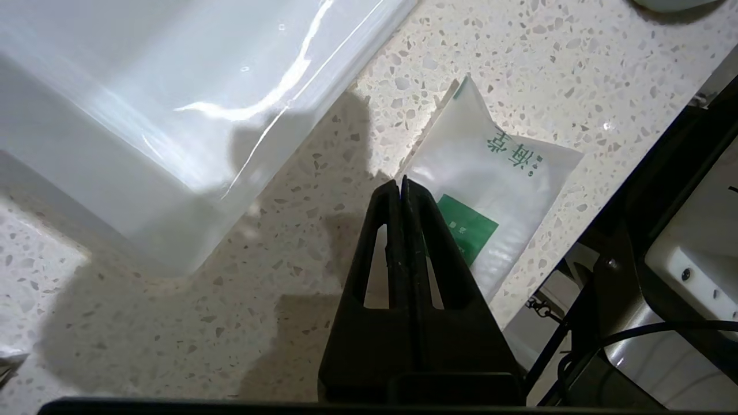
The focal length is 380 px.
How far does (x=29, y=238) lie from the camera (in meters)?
0.14

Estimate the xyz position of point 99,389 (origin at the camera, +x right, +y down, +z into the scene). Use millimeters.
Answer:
(-108, 71, 150)

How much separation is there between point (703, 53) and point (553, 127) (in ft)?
0.27

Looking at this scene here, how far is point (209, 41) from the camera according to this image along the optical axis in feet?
0.78

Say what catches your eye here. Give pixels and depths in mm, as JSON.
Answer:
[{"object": "packet", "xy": [507, 184], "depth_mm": 148}]

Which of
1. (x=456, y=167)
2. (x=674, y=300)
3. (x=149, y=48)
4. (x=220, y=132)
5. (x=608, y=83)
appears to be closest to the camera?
(x=456, y=167)

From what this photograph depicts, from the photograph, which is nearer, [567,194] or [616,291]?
[567,194]

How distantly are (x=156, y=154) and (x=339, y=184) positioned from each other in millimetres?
133

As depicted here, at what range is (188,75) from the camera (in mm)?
235

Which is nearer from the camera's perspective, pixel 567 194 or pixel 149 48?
pixel 567 194

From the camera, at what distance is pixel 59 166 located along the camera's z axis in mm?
169

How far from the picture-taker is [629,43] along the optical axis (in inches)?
6.63

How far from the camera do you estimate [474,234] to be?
6.20 inches

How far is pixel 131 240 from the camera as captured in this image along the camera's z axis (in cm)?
16.2

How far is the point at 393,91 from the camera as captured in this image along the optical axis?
0.15 meters

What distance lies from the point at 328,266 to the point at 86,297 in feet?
0.31

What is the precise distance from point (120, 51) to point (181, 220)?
141 millimetres

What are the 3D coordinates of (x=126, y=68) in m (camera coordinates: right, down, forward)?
(-0.157, -0.094, 0.243)
